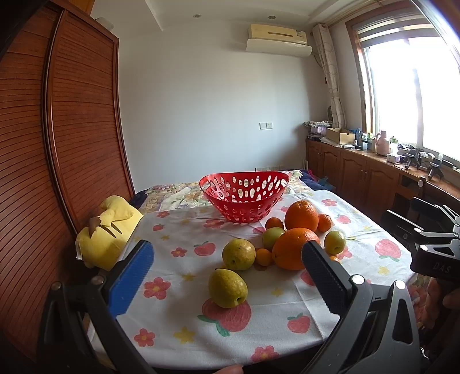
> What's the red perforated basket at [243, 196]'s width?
17.2 cm
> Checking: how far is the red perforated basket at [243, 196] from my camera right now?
57.8 cm
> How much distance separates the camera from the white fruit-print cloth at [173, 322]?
20.5 cm
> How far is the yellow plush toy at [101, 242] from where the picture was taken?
48.2 cm
